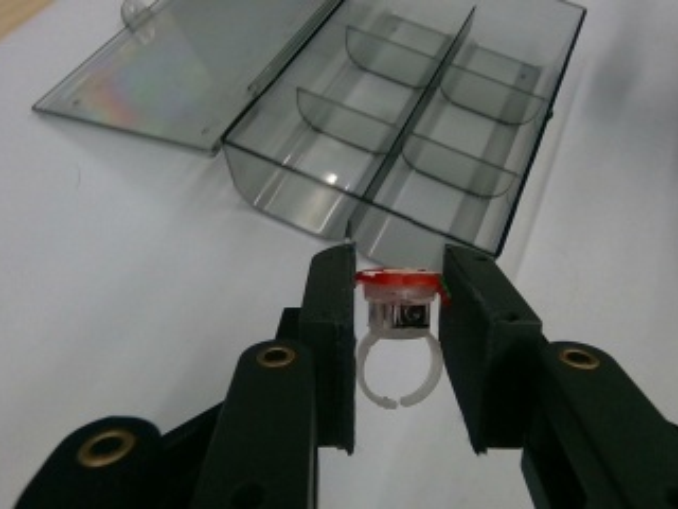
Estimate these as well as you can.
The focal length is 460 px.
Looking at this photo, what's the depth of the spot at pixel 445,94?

Roughly 26.8 centimeters.

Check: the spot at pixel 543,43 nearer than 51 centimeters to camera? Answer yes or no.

Yes.

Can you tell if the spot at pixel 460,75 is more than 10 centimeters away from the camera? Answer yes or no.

Yes.

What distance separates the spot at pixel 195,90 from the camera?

Roughly 26.8 centimeters.

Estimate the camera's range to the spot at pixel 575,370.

Roughly 6.6 centimeters.

